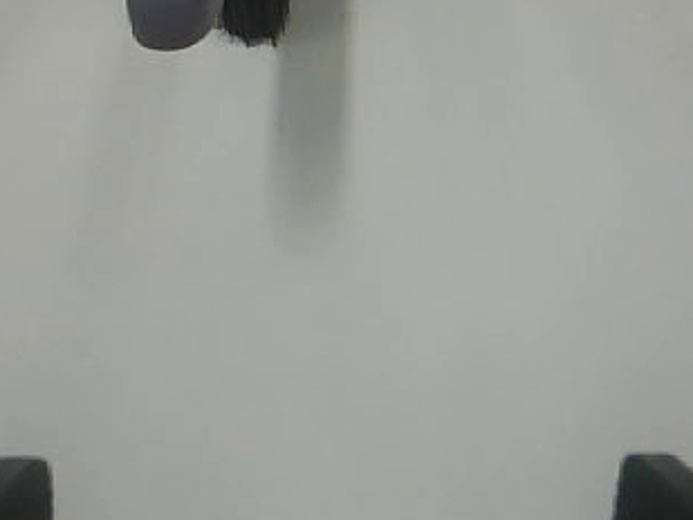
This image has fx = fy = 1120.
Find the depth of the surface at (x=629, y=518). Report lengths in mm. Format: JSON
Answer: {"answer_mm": 113}
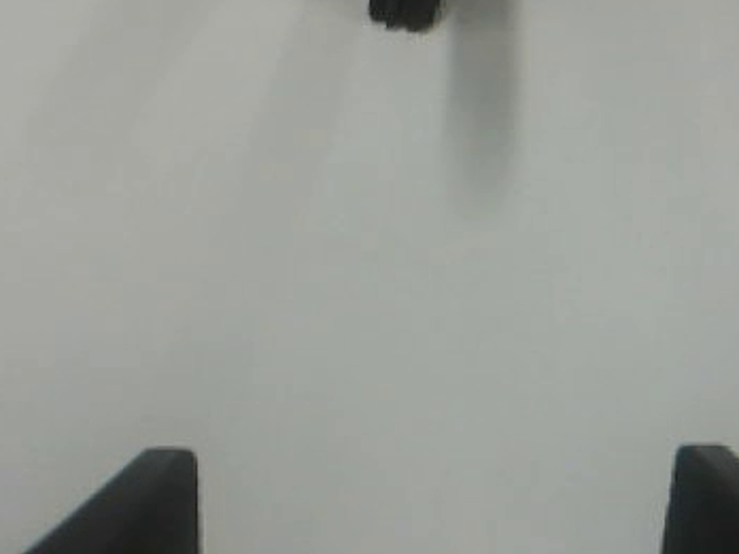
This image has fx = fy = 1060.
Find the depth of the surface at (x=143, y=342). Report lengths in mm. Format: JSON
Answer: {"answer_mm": 407}
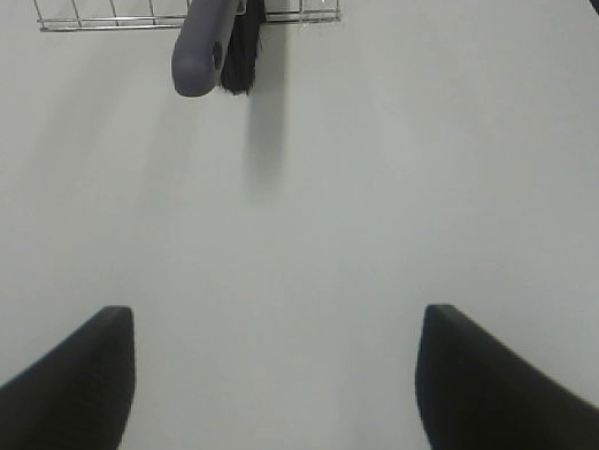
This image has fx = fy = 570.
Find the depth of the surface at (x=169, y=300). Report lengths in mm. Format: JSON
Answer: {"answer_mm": 376}
